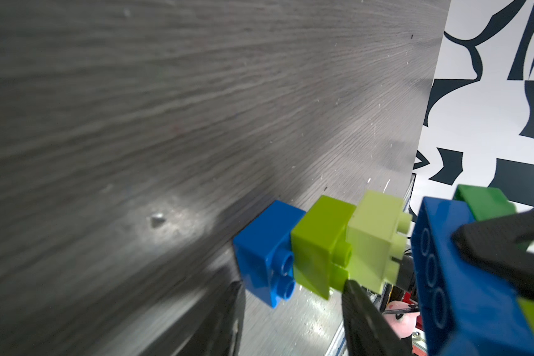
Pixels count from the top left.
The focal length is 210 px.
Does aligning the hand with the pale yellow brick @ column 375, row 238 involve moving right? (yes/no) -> yes
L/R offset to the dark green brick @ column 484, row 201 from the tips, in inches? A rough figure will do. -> 3 inches to the right
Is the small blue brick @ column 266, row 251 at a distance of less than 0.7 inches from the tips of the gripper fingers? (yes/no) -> no
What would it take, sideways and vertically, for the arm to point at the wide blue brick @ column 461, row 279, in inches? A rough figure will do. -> 2 inches to the right, 1 inch up
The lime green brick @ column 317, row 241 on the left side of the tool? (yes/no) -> no
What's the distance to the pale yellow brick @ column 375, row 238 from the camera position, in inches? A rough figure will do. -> roughly 3 inches
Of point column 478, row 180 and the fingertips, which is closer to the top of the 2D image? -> point column 478, row 180
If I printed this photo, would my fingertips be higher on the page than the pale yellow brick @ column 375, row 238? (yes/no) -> no
